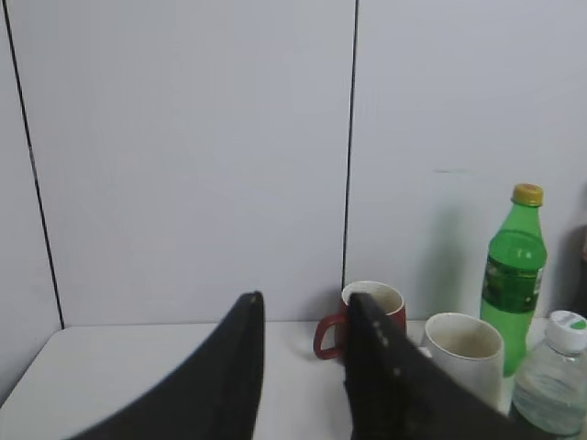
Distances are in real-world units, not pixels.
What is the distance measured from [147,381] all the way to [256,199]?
10.23 inches

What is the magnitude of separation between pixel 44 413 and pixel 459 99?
2.000 feet

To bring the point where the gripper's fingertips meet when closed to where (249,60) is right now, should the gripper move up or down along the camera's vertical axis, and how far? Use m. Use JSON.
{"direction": "up", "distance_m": 0.210}

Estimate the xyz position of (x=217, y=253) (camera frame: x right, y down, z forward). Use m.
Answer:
(-0.105, 0.068, 0.626)

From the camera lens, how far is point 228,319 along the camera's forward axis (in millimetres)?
100

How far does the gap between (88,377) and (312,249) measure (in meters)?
0.32

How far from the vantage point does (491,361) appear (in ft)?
1.54

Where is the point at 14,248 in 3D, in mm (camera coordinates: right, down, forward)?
(-336, 53, 548)

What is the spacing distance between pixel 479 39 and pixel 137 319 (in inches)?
23.13

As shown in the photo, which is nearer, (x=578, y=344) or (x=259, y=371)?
(x=259, y=371)

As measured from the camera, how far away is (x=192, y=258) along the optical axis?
0.63 m

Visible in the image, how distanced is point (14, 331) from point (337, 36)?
53.1 centimetres

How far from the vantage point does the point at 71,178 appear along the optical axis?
0.58 m

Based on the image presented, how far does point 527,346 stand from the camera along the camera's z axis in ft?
2.04

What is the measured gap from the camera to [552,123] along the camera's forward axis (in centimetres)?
59.5

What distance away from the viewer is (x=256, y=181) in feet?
1.96

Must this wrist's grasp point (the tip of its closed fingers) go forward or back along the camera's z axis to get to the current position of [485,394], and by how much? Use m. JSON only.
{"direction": "forward", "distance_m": 0.362}

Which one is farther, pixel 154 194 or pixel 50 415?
pixel 154 194

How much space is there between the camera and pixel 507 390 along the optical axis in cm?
54.2

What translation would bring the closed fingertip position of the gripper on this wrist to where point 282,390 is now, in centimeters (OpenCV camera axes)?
(-1.5, 18.5, 41.5)

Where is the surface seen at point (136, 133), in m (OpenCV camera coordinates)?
(-0.196, -0.089, 0.566)

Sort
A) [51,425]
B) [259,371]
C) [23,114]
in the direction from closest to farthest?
[259,371]
[51,425]
[23,114]

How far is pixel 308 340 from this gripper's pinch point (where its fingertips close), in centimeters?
52.8

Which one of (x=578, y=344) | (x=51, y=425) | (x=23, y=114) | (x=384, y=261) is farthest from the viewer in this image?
(x=384, y=261)

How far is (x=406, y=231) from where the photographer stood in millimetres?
634

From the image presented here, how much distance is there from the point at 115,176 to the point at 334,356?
36.1 centimetres

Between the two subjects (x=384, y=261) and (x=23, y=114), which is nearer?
(x=23, y=114)
